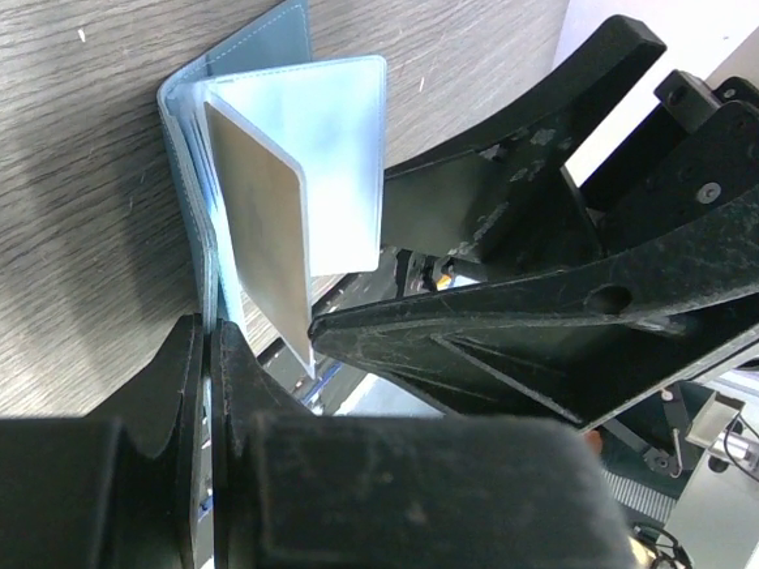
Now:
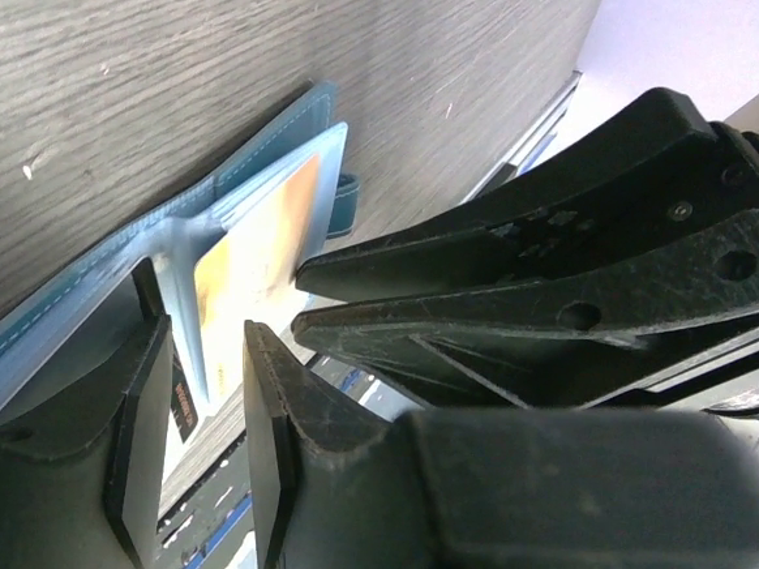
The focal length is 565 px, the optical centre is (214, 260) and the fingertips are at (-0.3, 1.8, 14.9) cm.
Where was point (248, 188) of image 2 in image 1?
[247, 74]
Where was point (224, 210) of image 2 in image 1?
[223, 82]
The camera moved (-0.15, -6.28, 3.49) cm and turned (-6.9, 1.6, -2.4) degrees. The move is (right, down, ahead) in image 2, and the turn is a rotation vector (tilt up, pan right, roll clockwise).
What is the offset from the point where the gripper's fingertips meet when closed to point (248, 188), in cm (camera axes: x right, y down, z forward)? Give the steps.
Same point in image 1: (247, 74)
Lens distortion: small
With the camera's turn undone = (247, 74) rotated by (6.9, -1.6, 2.4) degrees = (242, -3)
Parallax in y = -3 - 188 = -191 px
Pixels from centre = -3 - 260 = -263 px
Depth = (focal length * move down - pixels from centre * move ahead) / parallax = (565 * (-6.28) - (-263) * 3.49) / (-191) = (-3548.2 - (-917.87)) / (-191) = -2630.33 / (-191) = 13.8 cm
Right of the camera = (x - centre x) * depth / focal length = (248 - 214) * 13.8 / 565 = 0.8 cm
Down from the camera = (y - centre y) * depth / focal length = (188 - 260) * 13.8 / 565 = -1.8 cm
Offset = (right, down, depth) - fingertips = (0.8, -1.8, 13.8) - (-0.3, 1.8, 14.9) = (1.1, -3.6, -1.1) cm
Between the fingers? no
